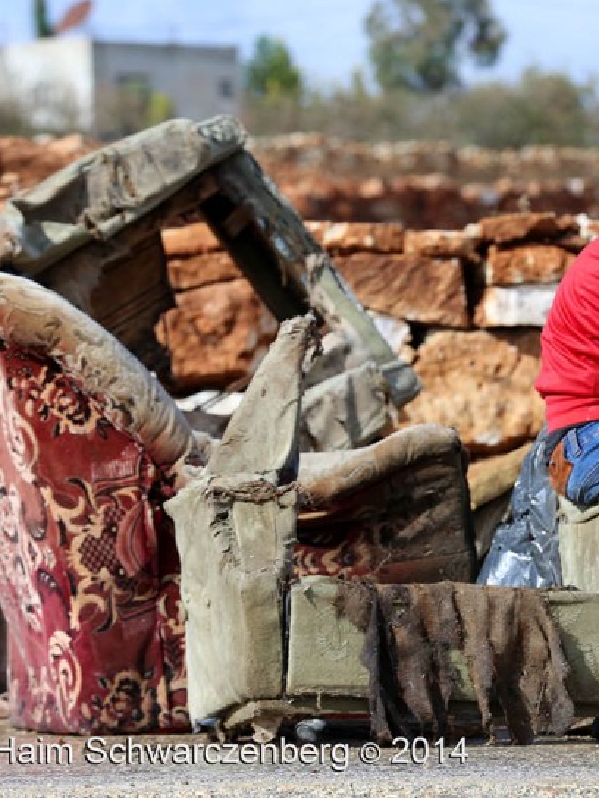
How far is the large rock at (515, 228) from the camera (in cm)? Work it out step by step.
Edges: (479, 233), (562, 225)
True size ~ 36.7 cm
Apparent size = sqrt((562 - 479)**2 + (233 - 225)**2) = 83 px
Focal length ~ 3700 px
Depth = focal length * true size / apparent size = 3700 * 36.7 / 83 = 1636.0 cm
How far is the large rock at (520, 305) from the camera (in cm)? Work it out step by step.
Edges: (475, 307), (552, 305)
True size ~ 33.6 cm
Apparent size = sqrt((552 - 475)**2 + (307 - 305)**2) = 77 px
Depth = focal length * true size / apparent size = 3700 * 33.6 / 77 = 1614.5 cm
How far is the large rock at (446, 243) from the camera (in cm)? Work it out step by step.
Edges: (403, 241), (480, 246)
True size ~ 33.7 cm
Apparent size = sqrt((480 - 403)**2 + (246 - 241)**2) = 77 px
Depth = focal length * true size / apparent size = 3700 * 33.7 / 77 = 1619.4 cm
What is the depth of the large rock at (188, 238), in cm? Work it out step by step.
Edges: (164, 248), (216, 238)
True size ~ 23.0 cm
Apparent size = sqrt((216 - 164)**2 + (248 - 238)**2) = 53 px
Depth = focal length * true size / apparent size = 3700 * 23.0 / 53 = 1605.7 cm
